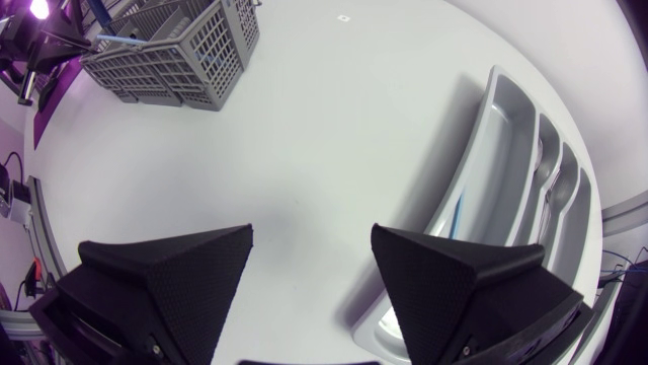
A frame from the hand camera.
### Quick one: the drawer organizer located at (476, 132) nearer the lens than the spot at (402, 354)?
no

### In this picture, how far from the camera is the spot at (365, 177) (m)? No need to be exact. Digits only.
0.22

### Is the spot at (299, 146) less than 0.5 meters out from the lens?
yes

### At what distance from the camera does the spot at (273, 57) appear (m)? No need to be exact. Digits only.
0.28

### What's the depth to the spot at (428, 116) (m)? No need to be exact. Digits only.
0.25

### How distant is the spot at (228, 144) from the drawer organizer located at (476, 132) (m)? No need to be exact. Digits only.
0.26

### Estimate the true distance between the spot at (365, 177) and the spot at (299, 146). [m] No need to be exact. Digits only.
0.07

